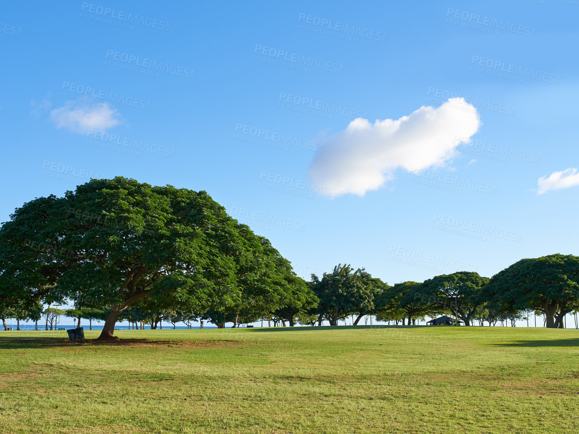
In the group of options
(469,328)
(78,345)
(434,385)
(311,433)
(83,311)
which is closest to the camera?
(311,433)

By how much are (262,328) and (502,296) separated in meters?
33.5

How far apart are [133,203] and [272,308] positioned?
40.0ft

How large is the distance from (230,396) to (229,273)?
16844 millimetres

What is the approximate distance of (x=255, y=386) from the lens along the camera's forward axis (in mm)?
12508

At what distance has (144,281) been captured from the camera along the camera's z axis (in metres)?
31.0

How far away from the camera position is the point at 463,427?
8455 mm

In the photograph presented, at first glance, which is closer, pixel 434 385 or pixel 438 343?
pixel 434 385

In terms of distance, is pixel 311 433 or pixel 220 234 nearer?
pixel 311 433

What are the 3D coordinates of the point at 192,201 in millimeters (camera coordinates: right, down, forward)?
(-6868, -1086, 31644)

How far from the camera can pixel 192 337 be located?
39.8 m

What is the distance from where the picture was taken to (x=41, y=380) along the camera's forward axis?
1314 centimetres

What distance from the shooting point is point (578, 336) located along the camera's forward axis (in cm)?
3916

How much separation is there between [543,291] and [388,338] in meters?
35.7

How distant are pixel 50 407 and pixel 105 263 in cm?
1887

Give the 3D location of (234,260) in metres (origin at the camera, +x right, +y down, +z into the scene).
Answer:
(-3.70, 2.89, 29.81)

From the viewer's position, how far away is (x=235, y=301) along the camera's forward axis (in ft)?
92.0

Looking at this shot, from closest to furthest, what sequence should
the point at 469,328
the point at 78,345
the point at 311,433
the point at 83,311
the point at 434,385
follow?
the point at 311,433, the point at 434,385, the point at 78,345, the point at 469,328, the point at 83,311

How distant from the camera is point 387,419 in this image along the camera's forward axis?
8.96 m

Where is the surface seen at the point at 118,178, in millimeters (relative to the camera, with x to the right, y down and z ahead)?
(-11718, -2644, 30438)

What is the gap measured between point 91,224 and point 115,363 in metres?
12.2

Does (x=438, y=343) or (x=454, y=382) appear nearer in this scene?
(x=454, y=382)

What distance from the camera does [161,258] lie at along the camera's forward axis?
82.8 feet
